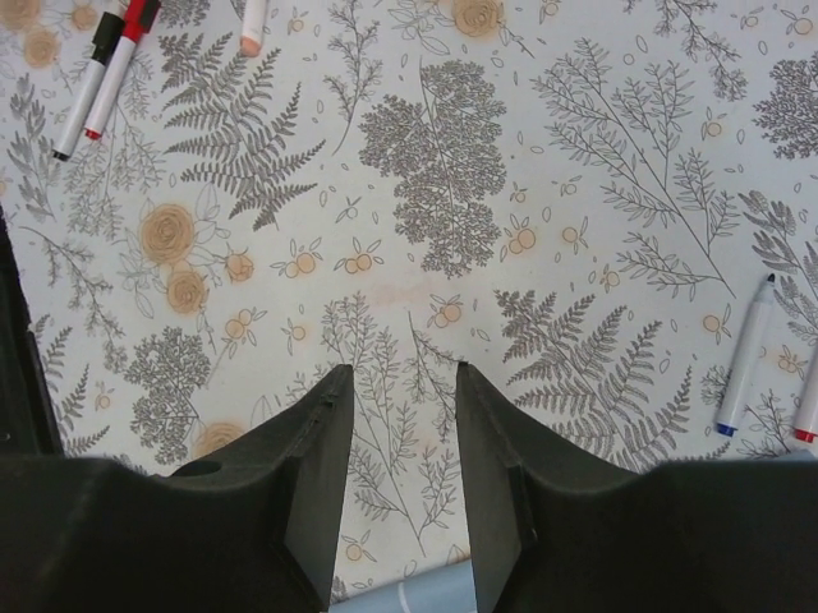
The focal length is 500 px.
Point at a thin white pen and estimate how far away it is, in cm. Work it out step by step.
Position in the image: (745, 360)
Edges: (724, 435), (769, 275)
Apparent span = sqrt((769 - 724)**2 + (435 - 275)**2) = 166 px
Actual span ~ 8.8 cm
Depth = focal length * actual span / apparent span = 500 * 8.8 / 166 = 26.5 cm
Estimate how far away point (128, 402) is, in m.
0.320
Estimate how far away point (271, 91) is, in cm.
32.1
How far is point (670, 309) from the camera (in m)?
0.270
